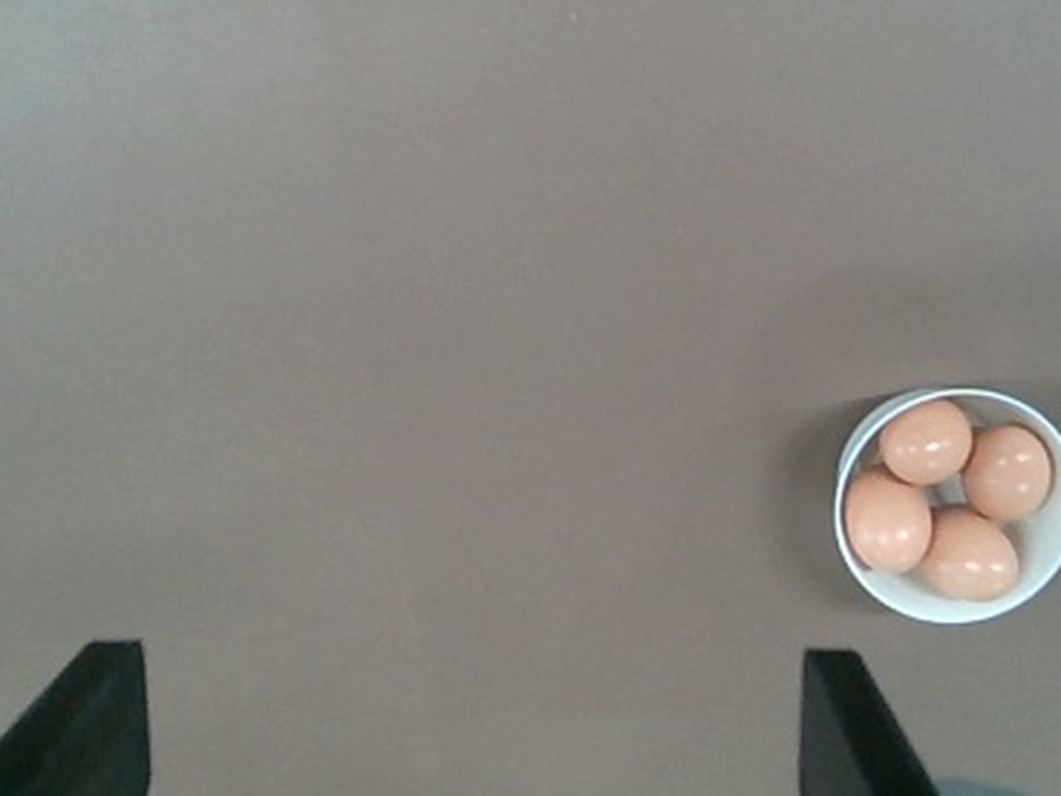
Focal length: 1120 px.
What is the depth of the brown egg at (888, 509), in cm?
53.1
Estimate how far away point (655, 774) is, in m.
0.605
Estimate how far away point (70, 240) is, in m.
0.568
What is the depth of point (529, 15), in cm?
54.4
